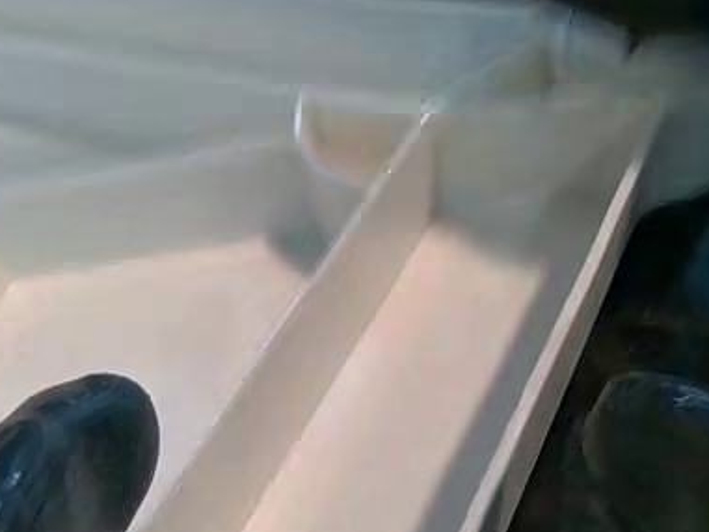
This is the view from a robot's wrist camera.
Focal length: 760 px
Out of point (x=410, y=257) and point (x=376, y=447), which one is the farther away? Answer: Point (x=410, y=257)
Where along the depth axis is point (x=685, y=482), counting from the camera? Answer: 8.0 cm
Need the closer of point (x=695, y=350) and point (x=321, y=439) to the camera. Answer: Point (x=321, y=439)
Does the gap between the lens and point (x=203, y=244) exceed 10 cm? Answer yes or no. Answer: Yes
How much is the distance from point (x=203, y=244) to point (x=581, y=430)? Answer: 9.5 cm
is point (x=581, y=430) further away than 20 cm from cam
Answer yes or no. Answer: No
